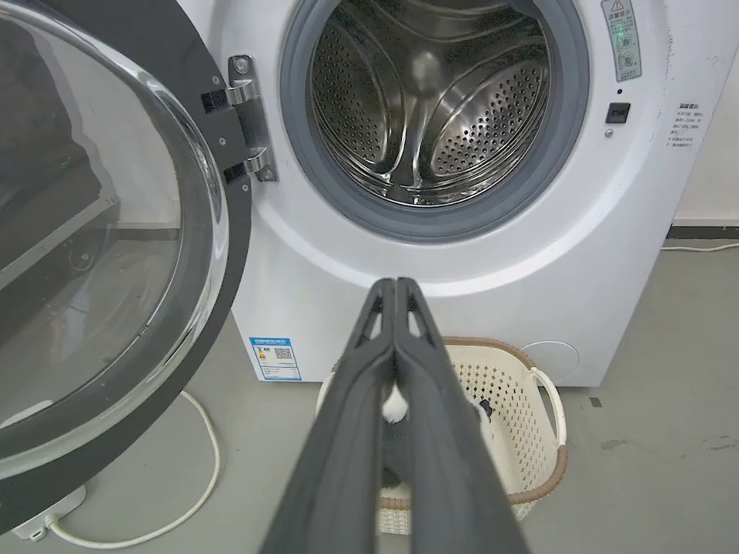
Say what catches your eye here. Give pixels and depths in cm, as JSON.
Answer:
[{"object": "white washing machine", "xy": [500, 253], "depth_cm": 49.9}]

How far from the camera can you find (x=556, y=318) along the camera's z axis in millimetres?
533

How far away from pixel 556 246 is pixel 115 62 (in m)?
0.478

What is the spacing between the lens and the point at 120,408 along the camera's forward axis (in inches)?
11.36

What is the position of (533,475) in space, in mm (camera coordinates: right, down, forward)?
(210, 258, 468)

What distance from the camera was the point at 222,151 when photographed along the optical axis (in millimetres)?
393

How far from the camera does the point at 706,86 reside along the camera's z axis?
0.333 meters

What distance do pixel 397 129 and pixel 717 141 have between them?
31.69 inches

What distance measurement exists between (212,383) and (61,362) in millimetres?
444

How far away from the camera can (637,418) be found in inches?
23.39

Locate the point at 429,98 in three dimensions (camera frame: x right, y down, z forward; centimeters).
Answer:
(11.7, -35.2, 71.9)

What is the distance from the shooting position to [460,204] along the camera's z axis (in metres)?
0.492

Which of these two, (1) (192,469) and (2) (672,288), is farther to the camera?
(2) (672,288)

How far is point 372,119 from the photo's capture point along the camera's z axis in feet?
2.483

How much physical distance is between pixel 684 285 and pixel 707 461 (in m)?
0.481

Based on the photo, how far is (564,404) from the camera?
0.632 metres

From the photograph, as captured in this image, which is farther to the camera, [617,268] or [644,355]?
[644,355]

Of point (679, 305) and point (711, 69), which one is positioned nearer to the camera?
point (711, 69)
